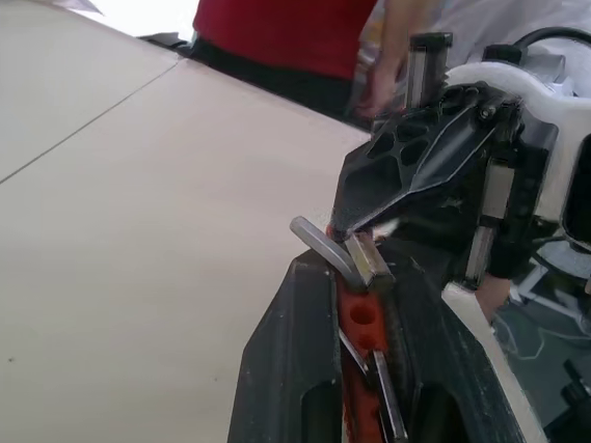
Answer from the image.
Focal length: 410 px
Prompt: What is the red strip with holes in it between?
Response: The red strip is between the two black jaws at the bottom of the photo.

Prompt: Along the viewing direction, how far away is the point @ (359, 319)?
Response: around 7.8 centimeters

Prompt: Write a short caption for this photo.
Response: Black gripper jaws beside a pale tabletop

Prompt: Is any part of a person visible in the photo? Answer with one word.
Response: Yes

